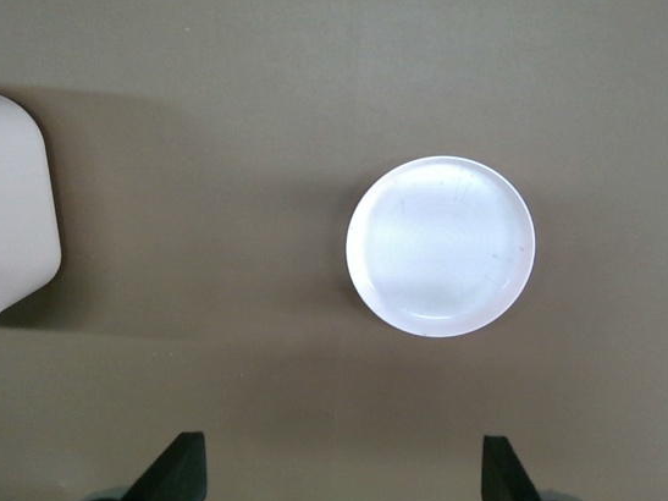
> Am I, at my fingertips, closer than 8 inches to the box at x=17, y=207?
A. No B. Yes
A
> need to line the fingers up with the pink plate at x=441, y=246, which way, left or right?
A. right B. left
A
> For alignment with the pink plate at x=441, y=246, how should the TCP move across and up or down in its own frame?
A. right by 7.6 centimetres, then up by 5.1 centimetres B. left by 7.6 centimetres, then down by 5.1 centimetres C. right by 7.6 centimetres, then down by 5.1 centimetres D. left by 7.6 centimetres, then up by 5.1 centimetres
A
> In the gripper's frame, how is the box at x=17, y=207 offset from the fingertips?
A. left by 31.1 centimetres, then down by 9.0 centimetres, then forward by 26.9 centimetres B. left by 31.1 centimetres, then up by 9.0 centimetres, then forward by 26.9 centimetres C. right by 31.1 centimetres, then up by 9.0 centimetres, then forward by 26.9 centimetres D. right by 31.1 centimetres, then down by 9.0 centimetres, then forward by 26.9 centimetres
B
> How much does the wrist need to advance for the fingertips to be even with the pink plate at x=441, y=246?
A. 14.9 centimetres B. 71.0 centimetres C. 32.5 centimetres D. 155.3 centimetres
C
